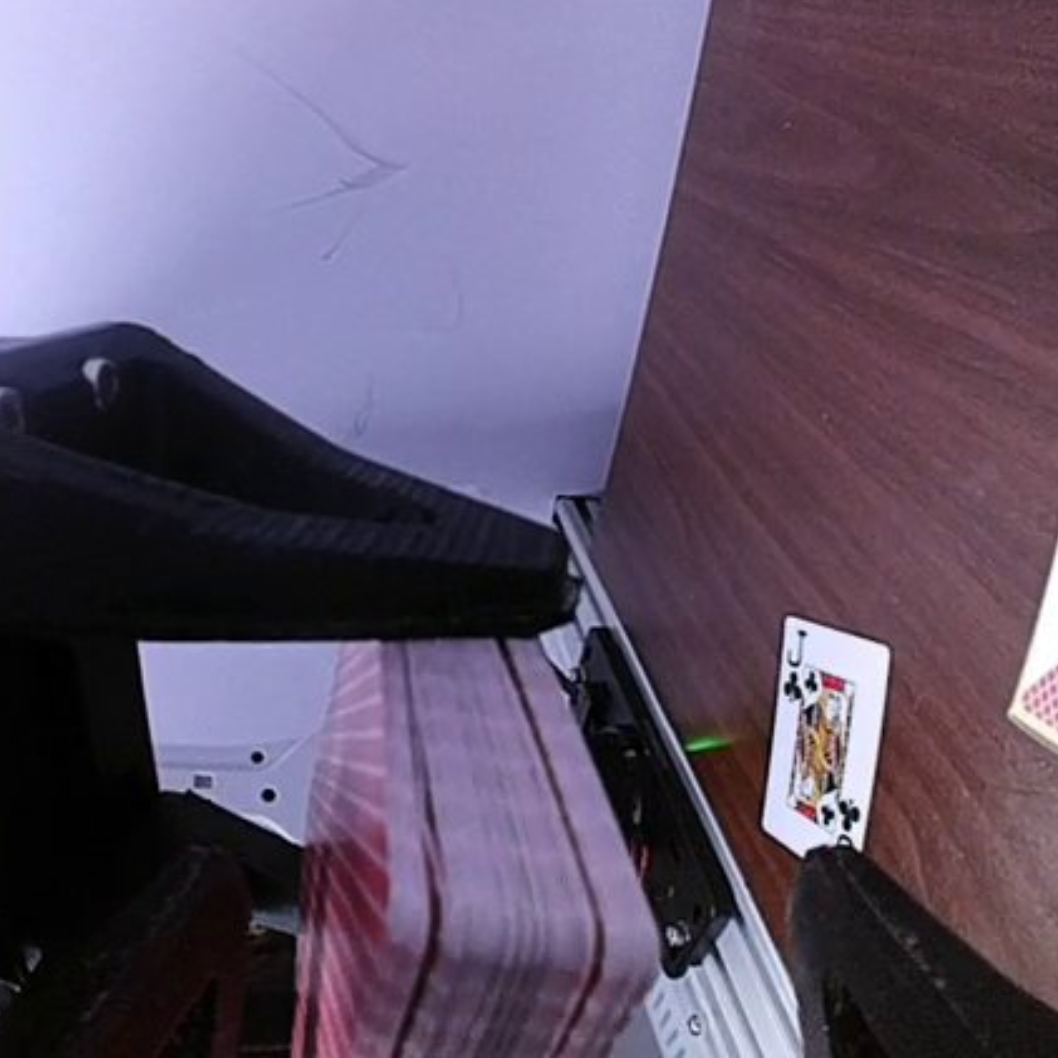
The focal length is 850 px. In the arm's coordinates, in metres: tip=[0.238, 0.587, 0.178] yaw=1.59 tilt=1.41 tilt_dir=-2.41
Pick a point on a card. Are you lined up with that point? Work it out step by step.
Card: at (835, 669)
Spot straight below the gripper: (518, 905)
Offset right in the image ≈ -0.144 m, ignoring height (the point only appears right of the landing spot because of the viewpoint)
Offset up in the image ≈ 0.056 m
Image right, in the arm's axes = (cos(yaw), sin(yaw)) = (cos(1.59), sin(1.59)) = (-0.019, 1.000)
Image up, in the arm's axes = (-sin(yaw), cos(yaw)) = (-1.000, -0.019)
Move = offset right × image right + offset up × image up = -0.144 × (-0.019, 1.000) + 0.056 × (-1.000, -0.019) = (-0.053, -0.145) m
New position = tip + move = (0.238, 0.587) + (-0.053, -0.145) = (0.185, 0.442) m
Distance to move = √((-0.053)² + (-0.145)²) = 0.154 m
Lined up (within 0.02 m)? 0.154 ≥ 0.02, so no
